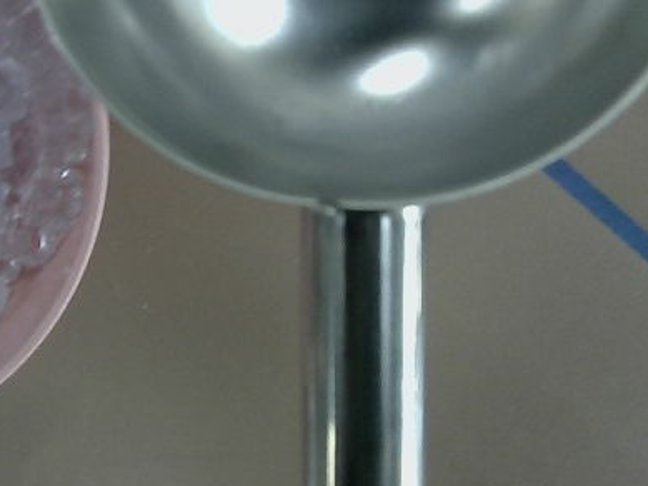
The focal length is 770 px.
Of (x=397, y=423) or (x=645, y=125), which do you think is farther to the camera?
(x=645, y=125)

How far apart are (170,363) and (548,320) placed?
0.174 m

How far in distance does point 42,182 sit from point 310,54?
177mm

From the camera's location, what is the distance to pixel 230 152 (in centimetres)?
12.1

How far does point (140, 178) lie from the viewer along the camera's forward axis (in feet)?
1.080

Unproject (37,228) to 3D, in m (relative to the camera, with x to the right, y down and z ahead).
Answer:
(-0.105, -0.005, 0.277)

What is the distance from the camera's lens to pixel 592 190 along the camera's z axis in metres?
0.351

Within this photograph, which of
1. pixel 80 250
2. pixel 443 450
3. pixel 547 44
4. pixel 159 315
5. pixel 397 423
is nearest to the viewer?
pixel 397 423

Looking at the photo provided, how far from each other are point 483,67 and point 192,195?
22.1 centimetres

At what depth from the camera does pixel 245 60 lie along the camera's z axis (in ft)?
0.420

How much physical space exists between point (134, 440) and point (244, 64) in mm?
269

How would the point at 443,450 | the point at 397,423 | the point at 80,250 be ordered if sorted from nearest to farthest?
the point at 397,423 < the point at 80,250 < the point at 443,450

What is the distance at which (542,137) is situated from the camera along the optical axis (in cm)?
12.1

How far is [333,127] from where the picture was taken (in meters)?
0.126

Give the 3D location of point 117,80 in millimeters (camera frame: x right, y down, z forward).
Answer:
(-33, -26, 119)

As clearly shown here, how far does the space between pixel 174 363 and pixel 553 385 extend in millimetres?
177

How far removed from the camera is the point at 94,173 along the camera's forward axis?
0.811ft

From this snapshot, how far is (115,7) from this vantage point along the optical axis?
0.401ft

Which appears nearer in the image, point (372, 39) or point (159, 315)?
point (372, 39)

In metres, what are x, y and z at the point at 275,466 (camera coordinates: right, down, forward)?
(-0.023, 0.104, 0.366)

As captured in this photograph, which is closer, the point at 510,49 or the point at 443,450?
the point at 510,49

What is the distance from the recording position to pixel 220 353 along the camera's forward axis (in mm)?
351

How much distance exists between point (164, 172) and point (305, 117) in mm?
214
